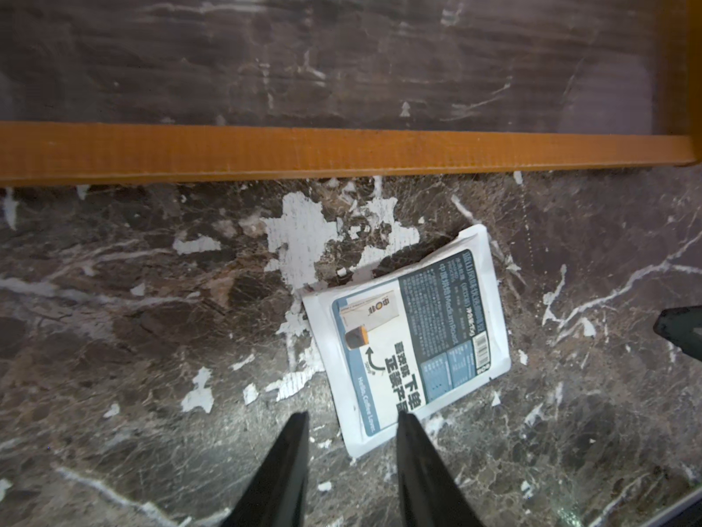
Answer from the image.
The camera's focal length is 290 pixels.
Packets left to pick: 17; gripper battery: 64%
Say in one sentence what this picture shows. The picture shows a printed white and blue packet lying on a dark marble-patterned surface, with two dark gripper fingers in front of it.
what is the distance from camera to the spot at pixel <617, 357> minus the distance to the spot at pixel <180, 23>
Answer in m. 0.111m
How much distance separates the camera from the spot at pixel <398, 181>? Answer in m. 0.176m
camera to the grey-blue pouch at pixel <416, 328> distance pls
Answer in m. 0.178m
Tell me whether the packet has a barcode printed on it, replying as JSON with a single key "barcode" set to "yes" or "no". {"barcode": "yes"}
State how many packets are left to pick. 17 packets
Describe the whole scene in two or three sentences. A white packet with a blue and dark grey label lies on a dark brown marble-patterned surface with pale veins and patches. An orange-brown strip runs across the upper part of the view, with more dark surface beyond it. Two dark gripper fingers reach in from the bottom edge.
